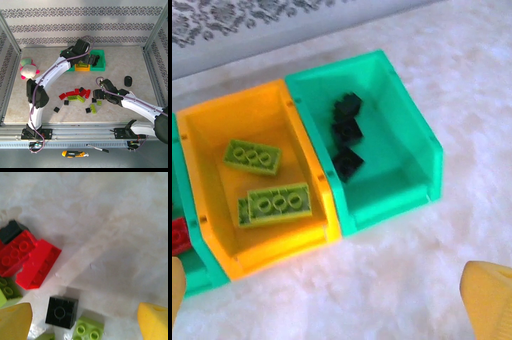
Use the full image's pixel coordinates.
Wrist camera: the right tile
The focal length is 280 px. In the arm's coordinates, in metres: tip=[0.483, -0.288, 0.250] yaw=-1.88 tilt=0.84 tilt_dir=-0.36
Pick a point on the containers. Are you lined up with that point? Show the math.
Containers: pixel (430, 163)
Going straight down, the gripper lands at: (309, 282)
Offset right in the picture ≈ 0.124 m
Offset up in the picture ≈ 0.116 m
Picture right, in the arm's axes = (cos(yaw), sin(yaw)) = (cos(-1.88), sin(-1.88)) = (-0.304, -0.953)
Picture up, in the arm's axes = (-sin(yaw), cos(yaw)) = (0.953, -0.304)
Move = offset right * picture right + offset up * picture up = 0.124 * (-0.304, -0.953) + 0.116 * (0.953, -0.304) = (0.073, -0.153) m
Target = tip + move = (0.483, -0.288) + (0.073, -0.153) = (0.556, -0.441) m
Length of the move = sqrt(0.073^2 + (-0.153)^2) = 0.170 m
Lined up (within 0.02 m)? 0.170 >= 0.02, so no
